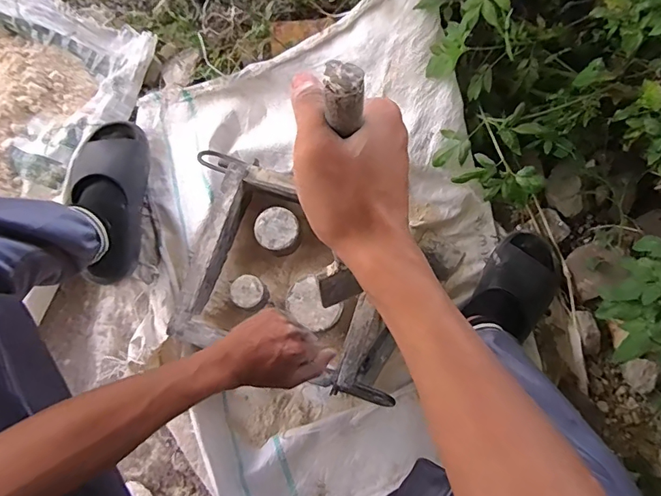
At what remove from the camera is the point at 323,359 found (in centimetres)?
49.7

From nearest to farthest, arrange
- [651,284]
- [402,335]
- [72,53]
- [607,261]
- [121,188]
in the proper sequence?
[402,335]
[651,284]
[607,261]
[121,188]
[72,53]

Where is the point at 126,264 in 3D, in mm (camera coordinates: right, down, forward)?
(-315, 26, 740)

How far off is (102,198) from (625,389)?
814 millimetres

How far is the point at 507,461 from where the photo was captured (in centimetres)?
19.4

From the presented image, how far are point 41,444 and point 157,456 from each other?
0.425 metres

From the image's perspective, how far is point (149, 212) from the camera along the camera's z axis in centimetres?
76.2

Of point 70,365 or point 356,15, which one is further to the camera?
point 70,365

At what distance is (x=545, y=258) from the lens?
0.672 m

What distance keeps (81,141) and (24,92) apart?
13.2 centimetres

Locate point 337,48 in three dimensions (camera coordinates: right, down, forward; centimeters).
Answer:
(1.0, -28.6, 66.3)

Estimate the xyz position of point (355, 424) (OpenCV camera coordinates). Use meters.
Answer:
(0.037, 0.259, 0.675)

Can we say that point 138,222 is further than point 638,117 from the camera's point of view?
Yes

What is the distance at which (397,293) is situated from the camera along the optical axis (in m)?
0.227

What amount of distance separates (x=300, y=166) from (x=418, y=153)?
1.490 feet

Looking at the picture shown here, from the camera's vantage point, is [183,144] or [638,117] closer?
[638,117]

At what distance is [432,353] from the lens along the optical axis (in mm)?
217

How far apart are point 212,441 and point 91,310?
0.281 metres

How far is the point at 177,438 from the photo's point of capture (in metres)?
0.668

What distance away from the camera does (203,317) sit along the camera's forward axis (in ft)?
2.081

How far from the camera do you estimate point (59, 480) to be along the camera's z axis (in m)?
0.312

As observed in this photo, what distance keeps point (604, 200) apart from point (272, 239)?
498 mm

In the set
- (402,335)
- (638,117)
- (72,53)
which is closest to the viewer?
(402,335)
